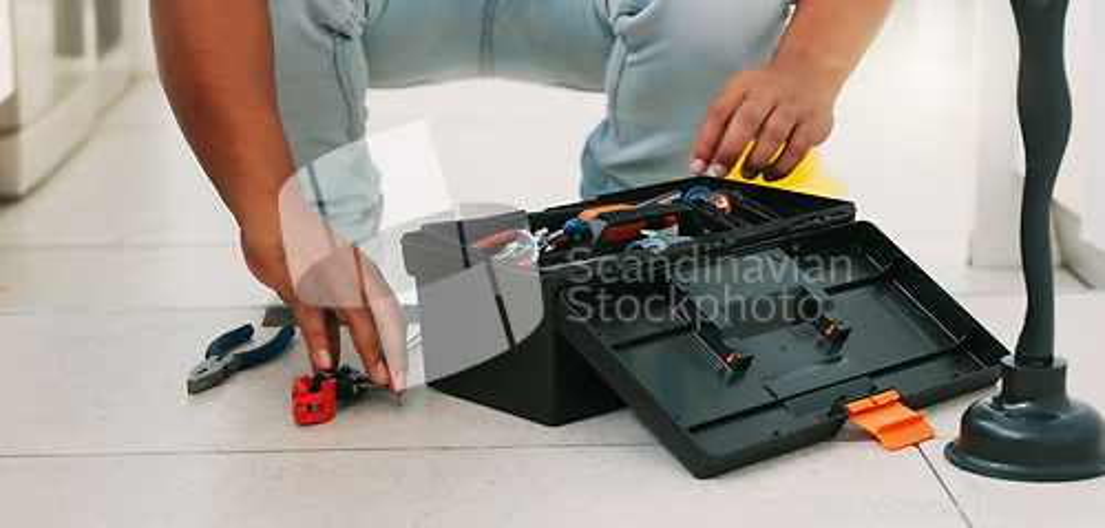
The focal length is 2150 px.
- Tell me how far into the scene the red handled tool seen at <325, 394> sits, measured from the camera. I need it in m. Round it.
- 1.9 m.
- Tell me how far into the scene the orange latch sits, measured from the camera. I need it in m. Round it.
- 1.8 m.
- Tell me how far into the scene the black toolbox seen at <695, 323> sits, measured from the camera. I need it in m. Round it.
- 1.8 m.
